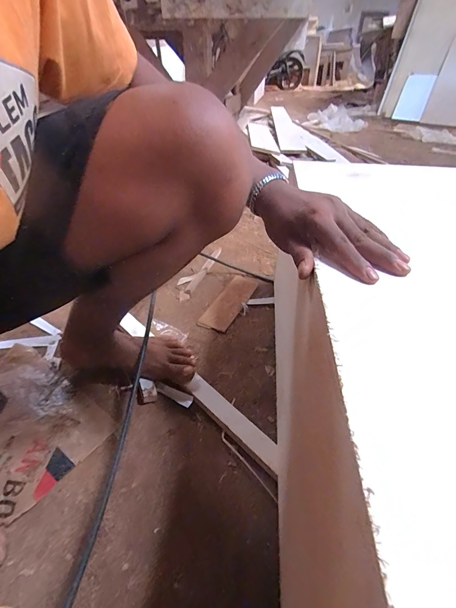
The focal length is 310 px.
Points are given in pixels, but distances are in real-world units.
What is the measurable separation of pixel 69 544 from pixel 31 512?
7.1 centimetres

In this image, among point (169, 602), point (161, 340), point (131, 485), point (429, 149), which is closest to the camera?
point (169, 602)

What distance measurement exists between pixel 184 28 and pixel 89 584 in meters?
1.931

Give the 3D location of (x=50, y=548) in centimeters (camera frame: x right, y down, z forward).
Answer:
(-21.7, 29.9, 37.6)

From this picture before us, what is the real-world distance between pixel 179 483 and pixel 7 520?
0.726ft

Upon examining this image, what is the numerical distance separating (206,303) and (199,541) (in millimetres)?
460

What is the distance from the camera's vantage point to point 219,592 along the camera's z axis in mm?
345

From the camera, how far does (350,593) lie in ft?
0.960

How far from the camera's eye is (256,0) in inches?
50.27

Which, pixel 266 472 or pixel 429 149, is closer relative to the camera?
pixel 266 472

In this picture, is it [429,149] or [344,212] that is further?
[429,149]

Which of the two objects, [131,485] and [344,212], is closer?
[344,212]

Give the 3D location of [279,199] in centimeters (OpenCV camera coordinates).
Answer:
(5.7, -11.7, 34.3)

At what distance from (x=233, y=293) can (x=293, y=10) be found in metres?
1.325

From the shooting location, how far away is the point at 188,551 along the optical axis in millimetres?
375

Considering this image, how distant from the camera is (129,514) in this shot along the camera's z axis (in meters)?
0.401

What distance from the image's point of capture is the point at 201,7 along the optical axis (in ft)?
4.492

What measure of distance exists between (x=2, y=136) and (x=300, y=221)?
0.252m

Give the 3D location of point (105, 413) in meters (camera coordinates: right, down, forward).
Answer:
(-0.204, 0.182, 0.513)

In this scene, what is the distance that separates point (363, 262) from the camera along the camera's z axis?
27.6 centimetres

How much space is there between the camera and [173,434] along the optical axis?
1.585ft

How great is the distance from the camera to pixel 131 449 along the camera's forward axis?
0.460 meters

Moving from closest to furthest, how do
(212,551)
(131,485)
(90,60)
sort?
(90,60) < (212,551) < (131,485)
